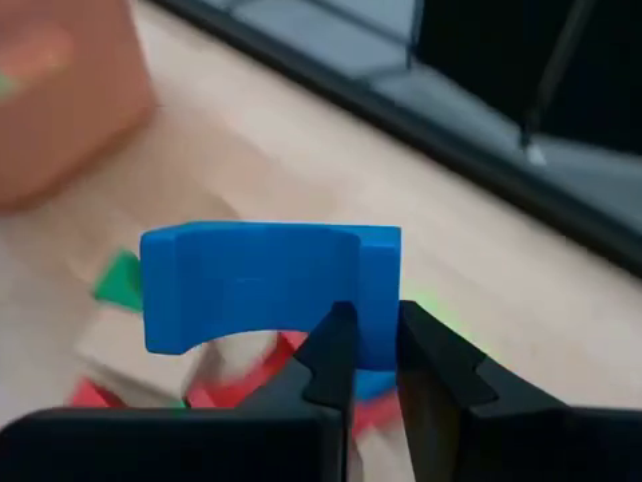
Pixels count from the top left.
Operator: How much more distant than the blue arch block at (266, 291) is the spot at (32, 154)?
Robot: 15.1 cm.
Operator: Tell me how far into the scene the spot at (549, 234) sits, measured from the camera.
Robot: 25.7 cm.
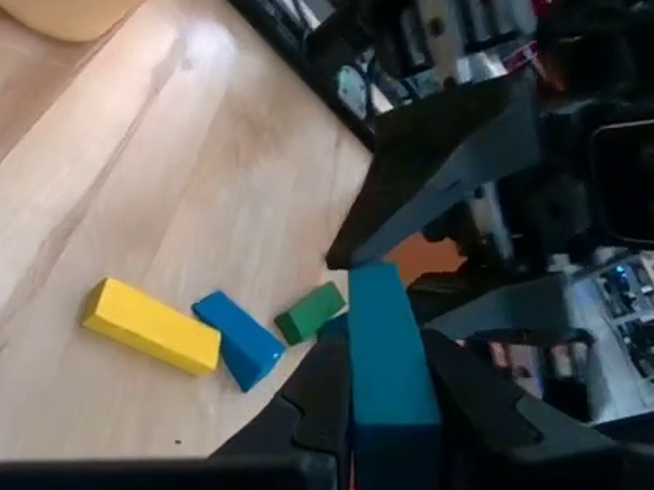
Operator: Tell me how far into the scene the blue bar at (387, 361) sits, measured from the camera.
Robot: 8.9 cm.
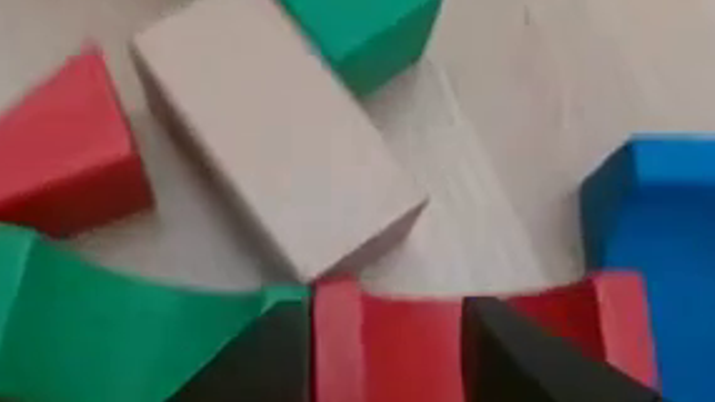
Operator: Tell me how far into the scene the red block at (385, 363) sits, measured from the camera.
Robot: 15.5 cm.
